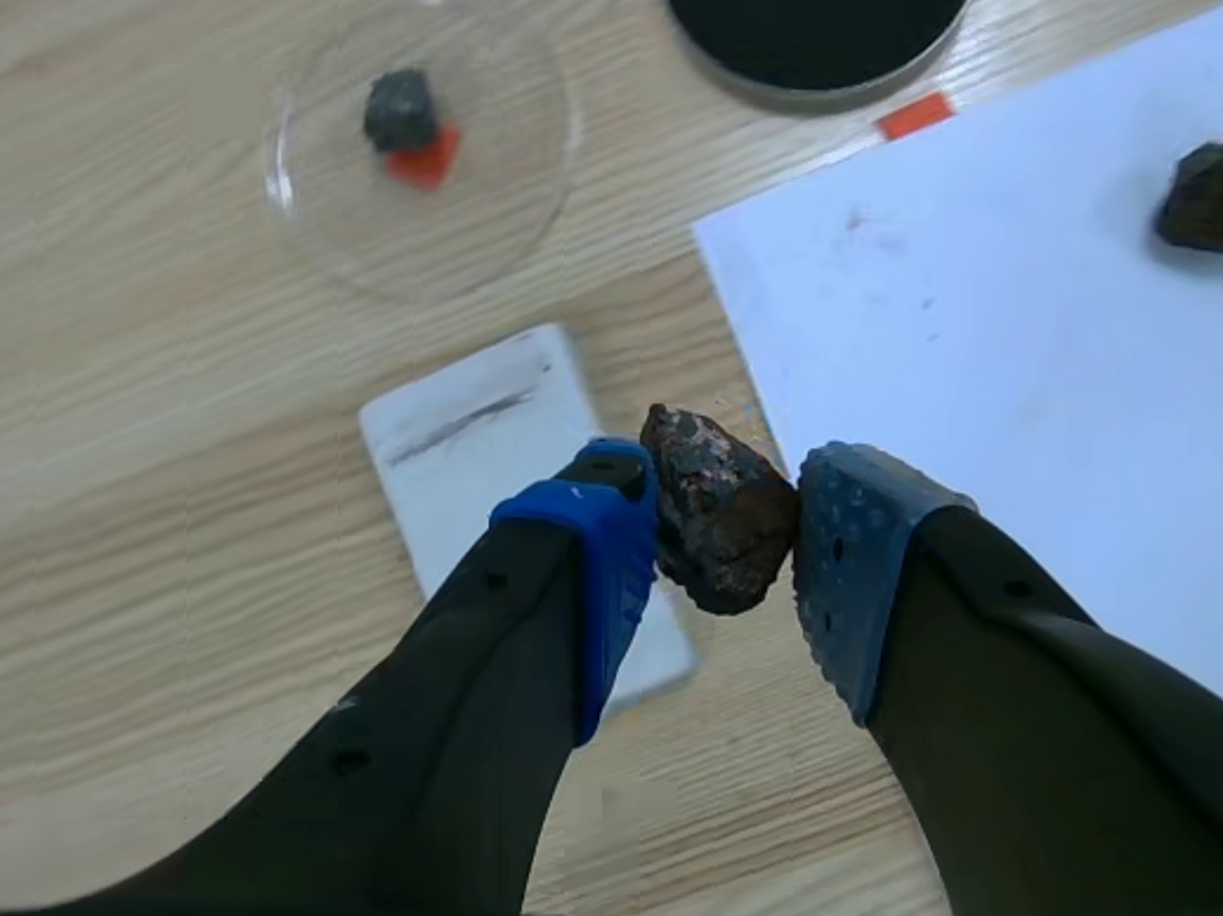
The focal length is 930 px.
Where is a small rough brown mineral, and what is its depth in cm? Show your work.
Location: (726, 504)
Opposite edges: (711, 420), (740, 612)
Size in pixels = √((740 - 711)² + (612 - 420)²) = 194 px
Physical size ≈ 2.8 cm
Depth = focal length · physical size / size in pixels = 930 · 2.8 / 194 = 13.4 cm
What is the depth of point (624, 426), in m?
0.255
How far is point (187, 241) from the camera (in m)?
0.277
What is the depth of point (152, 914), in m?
0.053
